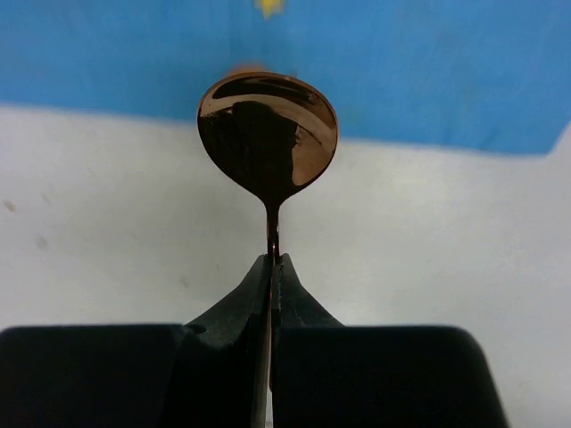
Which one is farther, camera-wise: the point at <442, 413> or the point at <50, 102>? the point at <50, 102>
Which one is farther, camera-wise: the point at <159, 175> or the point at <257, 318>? the point at <159, 175>
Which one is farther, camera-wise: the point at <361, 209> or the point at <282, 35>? the point at <361, 209>
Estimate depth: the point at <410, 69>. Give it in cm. about 16.1 centimeters
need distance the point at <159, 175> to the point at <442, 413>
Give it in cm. about 18.9 centimeters
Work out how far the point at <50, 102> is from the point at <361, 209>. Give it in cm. about 17.2 centimeters
